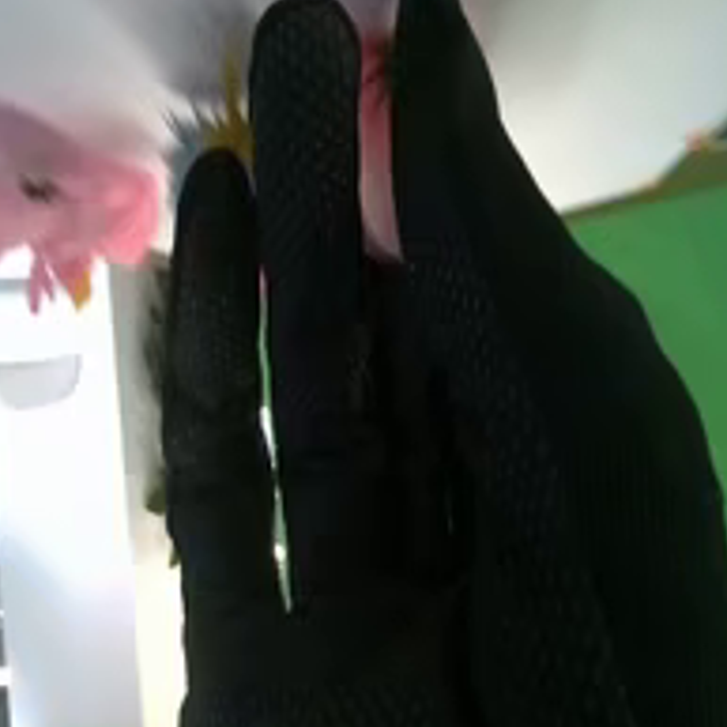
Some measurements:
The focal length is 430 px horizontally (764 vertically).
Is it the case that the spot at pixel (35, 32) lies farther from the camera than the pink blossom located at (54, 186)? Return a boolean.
False

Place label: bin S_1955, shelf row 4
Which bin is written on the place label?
The label gives the bin as S_1955.

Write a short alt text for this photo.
Black textured gripper fingers reach up in front of blurry flowers, with a green surface to the right.

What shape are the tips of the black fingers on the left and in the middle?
Rounded

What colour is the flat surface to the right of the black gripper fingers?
Green

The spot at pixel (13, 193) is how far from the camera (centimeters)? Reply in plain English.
Maybe 14 cm.

